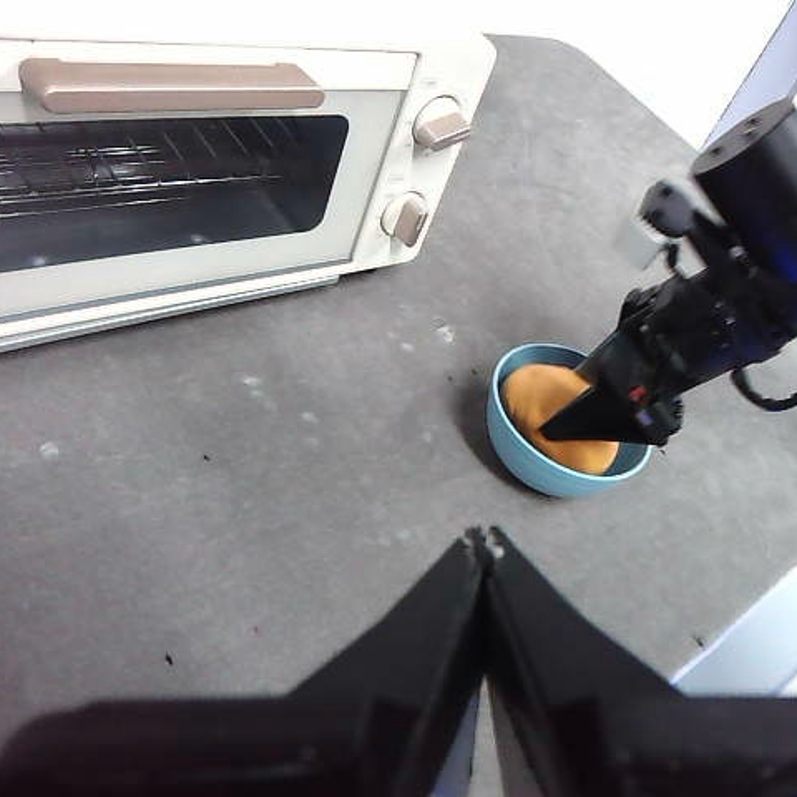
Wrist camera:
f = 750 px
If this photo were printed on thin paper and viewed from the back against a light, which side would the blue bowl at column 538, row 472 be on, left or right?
left
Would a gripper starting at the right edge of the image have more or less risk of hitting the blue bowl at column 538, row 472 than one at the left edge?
more
